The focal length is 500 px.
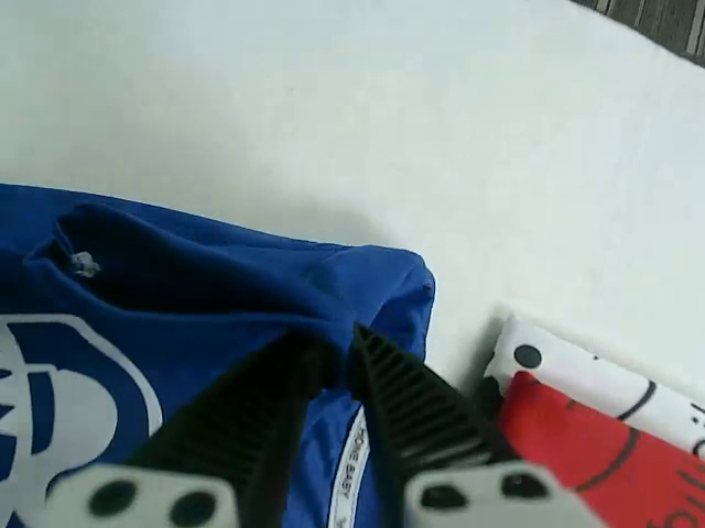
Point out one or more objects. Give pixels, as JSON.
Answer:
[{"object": "blue shirt", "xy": [220, 286]}]

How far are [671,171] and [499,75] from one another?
96 mm

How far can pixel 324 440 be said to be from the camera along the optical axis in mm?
188

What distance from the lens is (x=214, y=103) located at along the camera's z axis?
8.38 inches

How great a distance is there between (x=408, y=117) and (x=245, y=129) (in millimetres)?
73

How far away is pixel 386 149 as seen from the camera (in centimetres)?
22.2

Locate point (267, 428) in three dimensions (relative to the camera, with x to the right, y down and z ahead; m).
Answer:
(-0.018, 0.030, 0.092)

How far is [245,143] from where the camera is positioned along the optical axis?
8.36 inches

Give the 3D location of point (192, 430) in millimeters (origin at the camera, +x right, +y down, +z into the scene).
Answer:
(-30, 30, 89)

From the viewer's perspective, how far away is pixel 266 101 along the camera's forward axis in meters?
0.216

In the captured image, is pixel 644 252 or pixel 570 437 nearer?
pixel 570 437

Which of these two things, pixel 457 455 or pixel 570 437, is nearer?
pixel 457 455

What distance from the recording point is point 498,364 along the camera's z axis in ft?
0.668

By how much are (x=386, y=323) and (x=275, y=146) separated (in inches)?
3.53

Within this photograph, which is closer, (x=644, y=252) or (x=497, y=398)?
(x=497, y=398)

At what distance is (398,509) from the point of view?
0.076 m

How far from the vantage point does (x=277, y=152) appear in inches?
8.42

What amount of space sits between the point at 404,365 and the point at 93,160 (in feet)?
0.534
